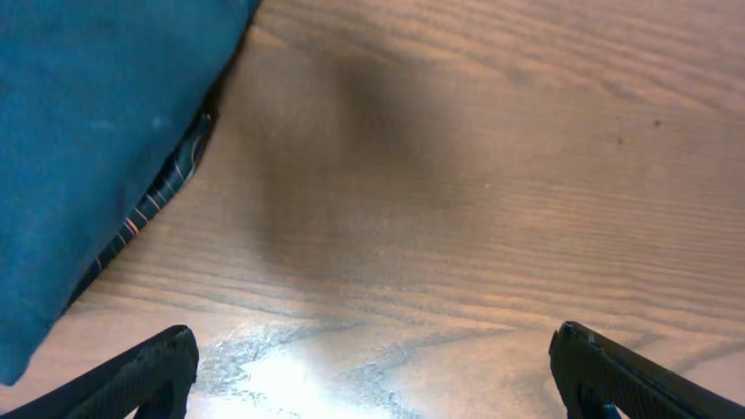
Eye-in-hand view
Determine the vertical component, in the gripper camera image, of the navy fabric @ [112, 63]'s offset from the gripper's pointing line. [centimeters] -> 5.7 cm up
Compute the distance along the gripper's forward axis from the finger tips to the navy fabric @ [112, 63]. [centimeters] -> 11.4 cm
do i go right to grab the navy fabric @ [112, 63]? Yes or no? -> no
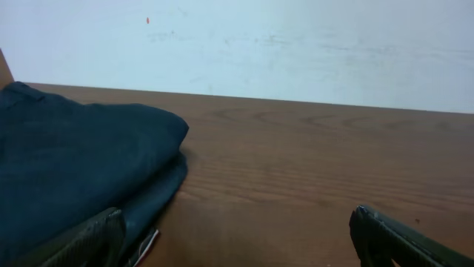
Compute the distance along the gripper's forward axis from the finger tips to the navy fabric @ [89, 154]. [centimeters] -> 11.8 cm
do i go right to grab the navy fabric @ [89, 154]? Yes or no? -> no
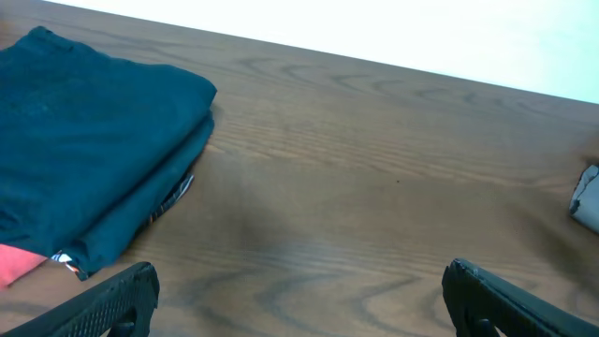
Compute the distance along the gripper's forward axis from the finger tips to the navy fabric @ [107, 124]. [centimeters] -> 24.9 cm
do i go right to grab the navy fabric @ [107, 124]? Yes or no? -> no
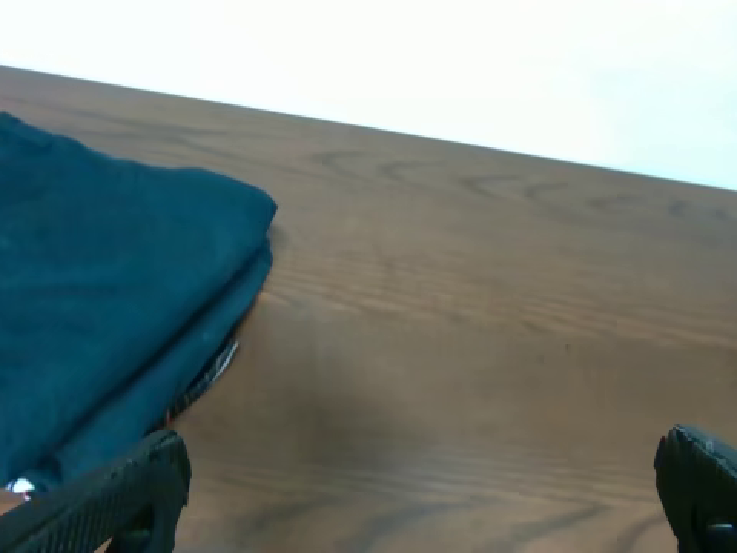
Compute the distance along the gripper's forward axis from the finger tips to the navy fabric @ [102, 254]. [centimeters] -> 25.3 cm
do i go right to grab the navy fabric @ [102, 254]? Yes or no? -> no
